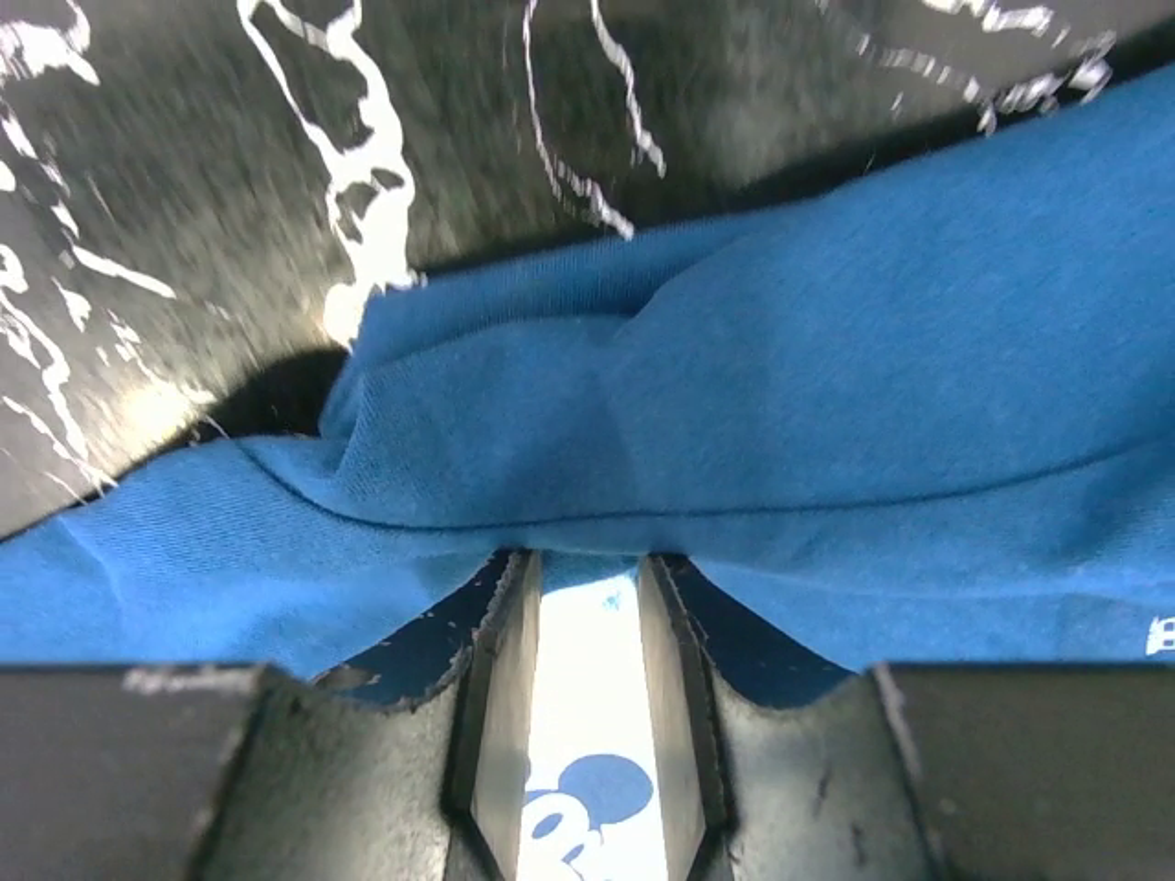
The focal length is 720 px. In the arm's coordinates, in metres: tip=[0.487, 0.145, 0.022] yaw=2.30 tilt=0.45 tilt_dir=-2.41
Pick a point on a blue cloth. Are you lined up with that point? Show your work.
Blue cloth: pixel (884, 399)
Where the gripper would land: (586, 541)
Error right in the image ~ 0.054 m
Error up in the image ~ 0.033 m
Image right, in the arm's axes = (cos(yaw), sin(yaw)) = (cos(2.30), sin(2.30)) = (-0.666, 0.746)
Image up, in the arm's axes = (-sin(yaw), cos(yaw)) = (-0.746, -0.666)
Move = error right * image right + error up * image up = 0.054 * (-0.666, 0.746) + 0.033 * (-0.746, -0.666) = (-0.061, 0.018) m
New position = tip + move = (0.487, 0.145) + (-0.061, 0.018) = (0.426, 0.163) m
Length of the move = sqrt((-0.061)**2 + 0.018**2) = 0.064 m
Lined up (within 0.02 m)? 0.064 >= 0.02, so no
